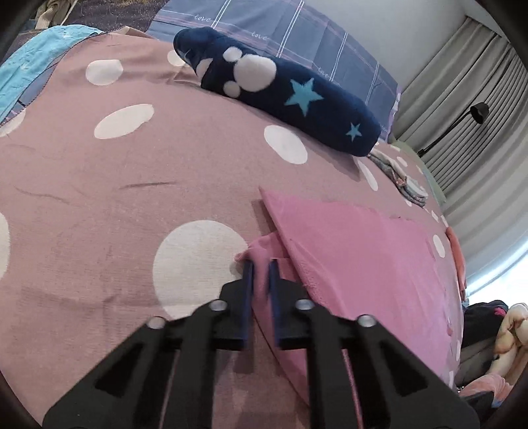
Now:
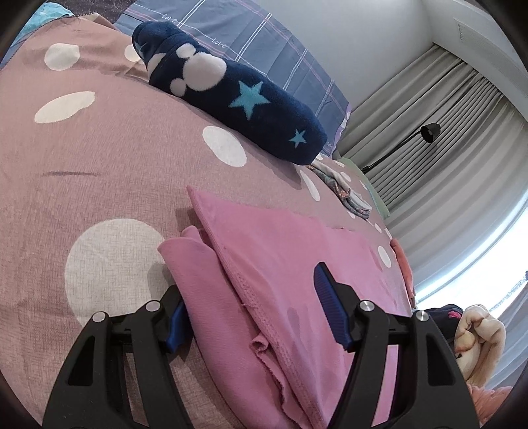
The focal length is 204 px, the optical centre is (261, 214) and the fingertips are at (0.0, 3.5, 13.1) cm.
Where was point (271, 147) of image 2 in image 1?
[329, 140]
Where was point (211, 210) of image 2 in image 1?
[280, 207]
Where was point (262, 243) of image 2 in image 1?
[327, 237]
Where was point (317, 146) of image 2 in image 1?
[373, 139]
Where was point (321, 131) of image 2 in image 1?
[375, 123]
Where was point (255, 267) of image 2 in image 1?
[317, 258]
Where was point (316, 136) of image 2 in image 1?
[371, 129]
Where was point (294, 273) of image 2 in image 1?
[353, 262]
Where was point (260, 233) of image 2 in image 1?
[325, 228]
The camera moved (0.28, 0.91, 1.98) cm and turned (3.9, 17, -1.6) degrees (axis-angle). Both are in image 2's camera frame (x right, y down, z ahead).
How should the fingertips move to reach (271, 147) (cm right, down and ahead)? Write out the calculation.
Same point in image 1: (329, 140)
Lens distortion: too large to triangulate
Depth ~ 30.0 cm
Right of the camera ~ 1.5 cm
Down from the camera ~ -10.3 cm
From the fingertips = (right, down, depth) - fingertips = (1.5, -10.3, 30.0) - (0.0, 3.5, 13.1) = (1.5, -13.8, 16.9) cm
Between the fingers? no
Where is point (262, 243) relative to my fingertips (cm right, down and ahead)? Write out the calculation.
Same point in image 1: (327, 237)
Lens distortion: small
Corrected for the turn = (327, 237) rotated by (-3.9, -17, 1.6) degrees = (264, 251)
Parallax in y = 251 - 243 = 8 px, too small to triangulate
Depth ~ 15.6 cm
Right of the camera = (x - centre x) * depth / focal length = (262 - 261) * 15.6 / 204 = 0.1 cm
Down from the camera = (y - centre y) * depth / focal length = (243 - 214) * 15.6 / 204 = 2.2 cm
From the fingertips = (right, down, depth) - fingertips = (0.1, 2.2, 15.6) - (0.0, 3.5, 13.1) = (0.1, -1.3, 2.5) cm
Between the fingers? no
